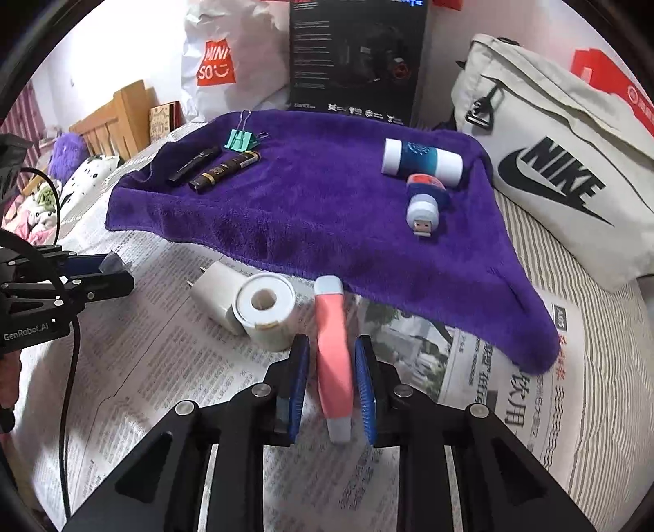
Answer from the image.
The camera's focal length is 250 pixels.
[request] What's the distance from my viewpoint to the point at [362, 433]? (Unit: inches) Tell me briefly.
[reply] From where the picture was taken, the point at [362, 433] is about 3.9 in away.
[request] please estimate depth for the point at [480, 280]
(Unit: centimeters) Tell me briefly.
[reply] From the viewpoint of this photo, the point at [480, 280] is 11.0 cm away.
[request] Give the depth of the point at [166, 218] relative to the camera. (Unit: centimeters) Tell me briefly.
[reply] The distance from the camera to the point at [166, 218] is 15.6 cm.
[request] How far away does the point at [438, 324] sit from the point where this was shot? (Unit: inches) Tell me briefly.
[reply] The point at [438, 324] appears at a camera distance of 5.4 in.
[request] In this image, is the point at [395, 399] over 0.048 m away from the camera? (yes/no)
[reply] yes
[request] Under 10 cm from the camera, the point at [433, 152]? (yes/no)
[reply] no
